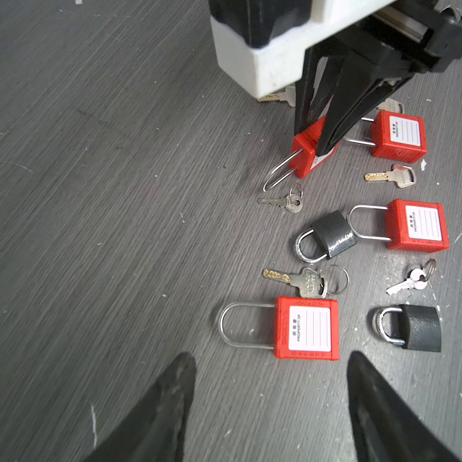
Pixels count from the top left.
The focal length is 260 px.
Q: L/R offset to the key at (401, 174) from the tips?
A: Right by 13.4 centimeters
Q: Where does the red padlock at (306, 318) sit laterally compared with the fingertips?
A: Right by 2.9 centimeters
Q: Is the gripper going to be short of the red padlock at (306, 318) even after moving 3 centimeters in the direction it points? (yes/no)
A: Yes
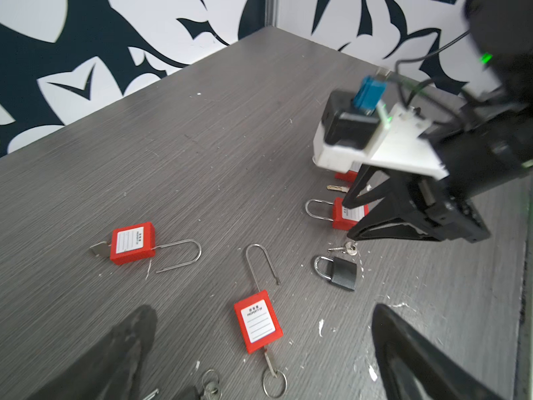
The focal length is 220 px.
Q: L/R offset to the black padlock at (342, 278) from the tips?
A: Right by 10.1 centimeters
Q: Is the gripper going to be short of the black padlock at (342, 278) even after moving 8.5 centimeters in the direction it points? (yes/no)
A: Yes
